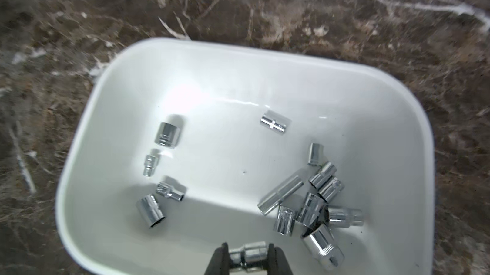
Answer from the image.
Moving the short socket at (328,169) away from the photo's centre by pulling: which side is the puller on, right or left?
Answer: right
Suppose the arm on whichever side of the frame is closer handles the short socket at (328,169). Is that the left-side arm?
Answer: no
